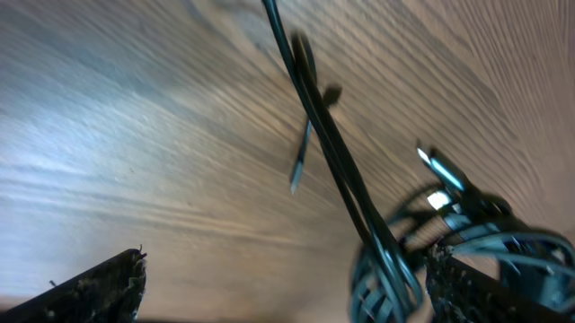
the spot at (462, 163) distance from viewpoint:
38.1 centimeters
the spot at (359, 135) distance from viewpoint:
29.6 centimeters
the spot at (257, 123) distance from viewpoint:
25.1 centimeters
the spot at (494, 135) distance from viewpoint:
36.4 centimeters
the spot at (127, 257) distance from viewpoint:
8.8 centimeters
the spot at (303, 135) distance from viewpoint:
27.4 centimeters
